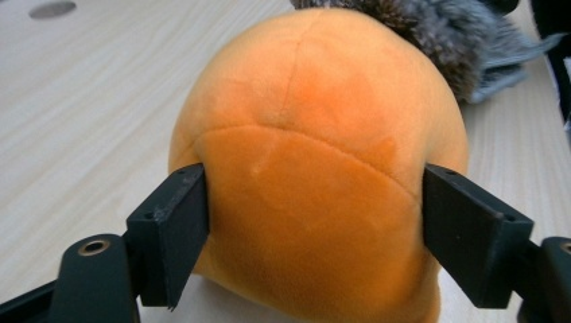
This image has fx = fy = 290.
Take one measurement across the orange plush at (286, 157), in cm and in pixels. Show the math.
Real size ≈ 8.1 cm
Edge pixels: (172, 136), (420, 182)
Size in the image = √((420 − 172)² + (182 − 136)²) = 252 px
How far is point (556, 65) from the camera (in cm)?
26.3
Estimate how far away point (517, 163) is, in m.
0.188
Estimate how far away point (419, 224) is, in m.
0.086
